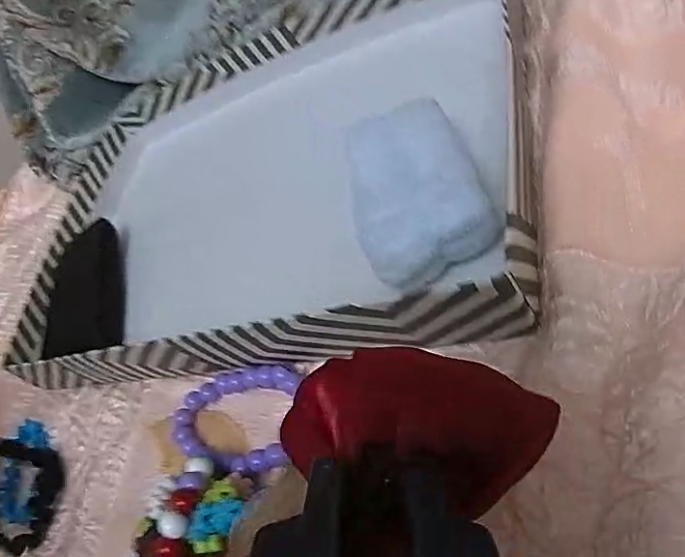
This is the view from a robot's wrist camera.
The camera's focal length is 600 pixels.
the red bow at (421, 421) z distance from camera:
13 cm.
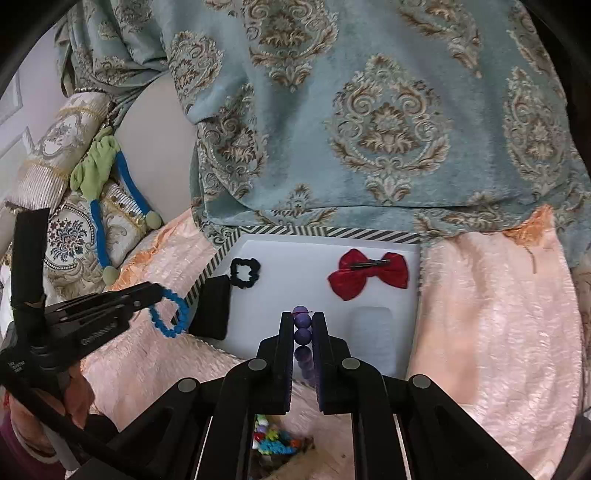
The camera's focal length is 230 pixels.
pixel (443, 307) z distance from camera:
23 cm.
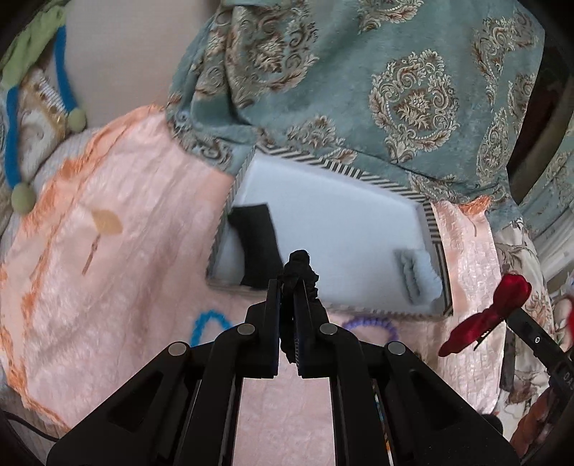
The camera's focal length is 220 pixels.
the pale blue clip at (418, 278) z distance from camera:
26 cm.
